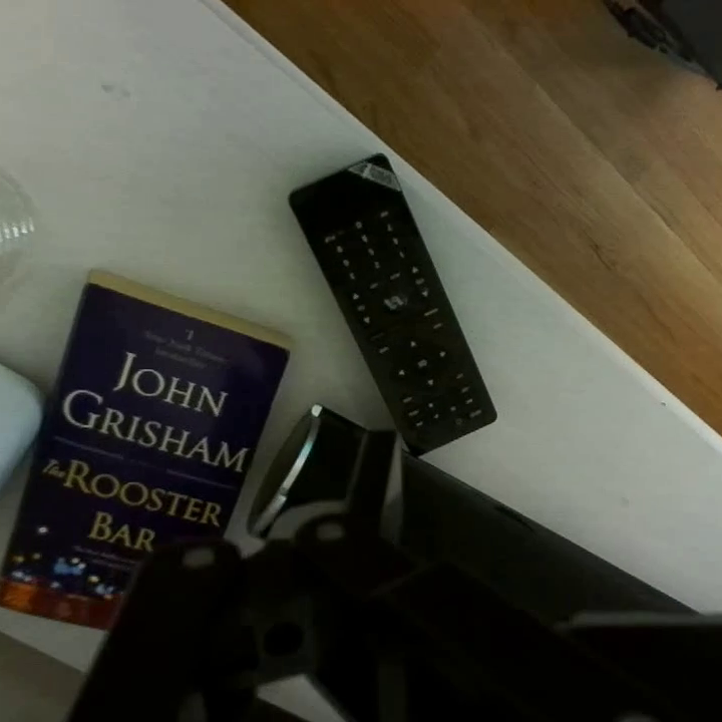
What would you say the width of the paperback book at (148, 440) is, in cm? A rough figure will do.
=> about 10 centimetres
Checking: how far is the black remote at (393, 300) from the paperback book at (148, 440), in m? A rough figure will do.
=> about 0.15 metres
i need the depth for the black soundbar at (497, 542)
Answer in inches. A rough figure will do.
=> about 16 inches
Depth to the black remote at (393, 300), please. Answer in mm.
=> about 389 millimetres
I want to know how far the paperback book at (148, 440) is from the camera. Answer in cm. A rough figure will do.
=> about 39 centimetres
